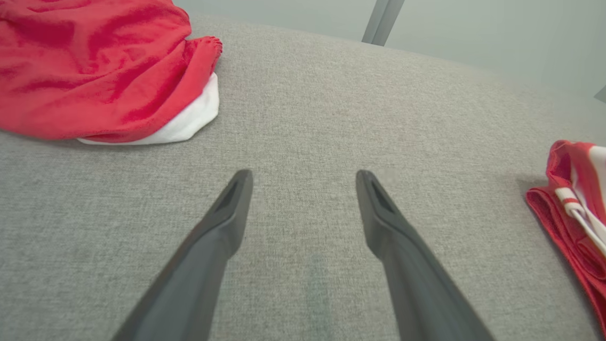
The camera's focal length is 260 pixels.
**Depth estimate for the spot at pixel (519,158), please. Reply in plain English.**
From the lens, the spot at pixel (519,158) is about 9.4 in away.

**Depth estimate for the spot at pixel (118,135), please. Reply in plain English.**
From the lens, the spot at pixel (118,135) is about 5.6 in away.

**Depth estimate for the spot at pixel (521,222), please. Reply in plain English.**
From the lens, the spot at pixel (521,222) is about 7.4 in away.

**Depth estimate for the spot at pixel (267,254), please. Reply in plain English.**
From the lens, the spot at pixel (267,254) is about 5.3 in away.

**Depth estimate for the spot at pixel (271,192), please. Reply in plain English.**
From the lens, the spot at pixel (271,192) is about 6.2 in away.

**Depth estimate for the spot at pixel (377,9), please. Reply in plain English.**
From the lens, the spot at pixel (377,9) is about 24.5 in away.

